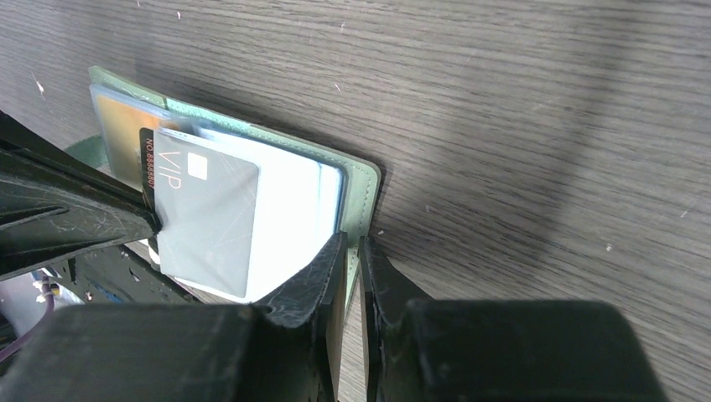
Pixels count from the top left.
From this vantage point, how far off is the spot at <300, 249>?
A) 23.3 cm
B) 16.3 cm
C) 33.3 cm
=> B) 16.3 cm
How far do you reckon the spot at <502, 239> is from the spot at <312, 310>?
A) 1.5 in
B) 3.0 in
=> B) 3.0 in
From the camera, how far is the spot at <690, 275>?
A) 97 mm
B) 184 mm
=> A) 97 mm
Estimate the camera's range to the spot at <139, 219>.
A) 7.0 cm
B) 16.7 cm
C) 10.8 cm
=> B) 16.7 cm
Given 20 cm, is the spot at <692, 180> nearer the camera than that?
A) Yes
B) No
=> A) Yes
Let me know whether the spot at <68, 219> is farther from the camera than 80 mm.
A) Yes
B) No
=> A) Yes
